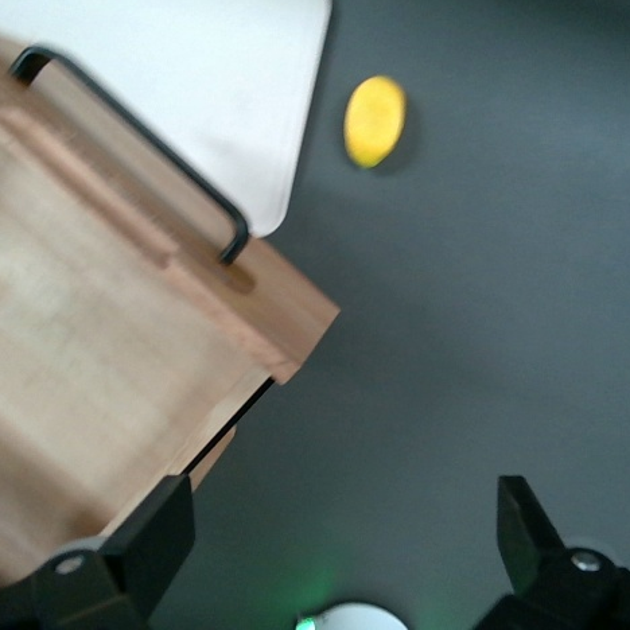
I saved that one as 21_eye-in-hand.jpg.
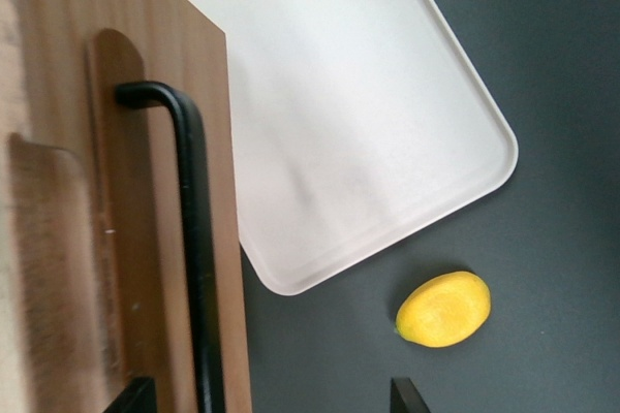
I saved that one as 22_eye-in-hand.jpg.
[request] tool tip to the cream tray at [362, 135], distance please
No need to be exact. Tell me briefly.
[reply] Around 28cm, I'd say.
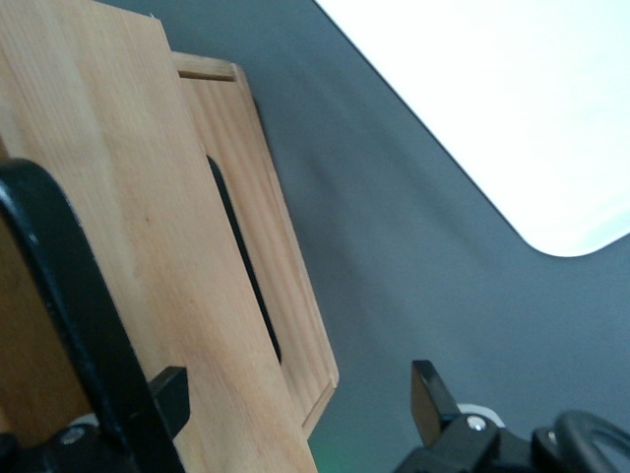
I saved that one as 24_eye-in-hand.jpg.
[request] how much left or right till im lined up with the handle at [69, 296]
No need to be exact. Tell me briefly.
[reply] Close to 4cm left.
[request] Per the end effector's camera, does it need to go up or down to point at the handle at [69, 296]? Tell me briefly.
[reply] Move up in the image.
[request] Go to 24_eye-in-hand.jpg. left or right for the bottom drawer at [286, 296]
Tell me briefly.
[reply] The answer is left.
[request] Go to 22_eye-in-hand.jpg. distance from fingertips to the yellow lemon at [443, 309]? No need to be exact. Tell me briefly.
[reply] Approximately 23cm.
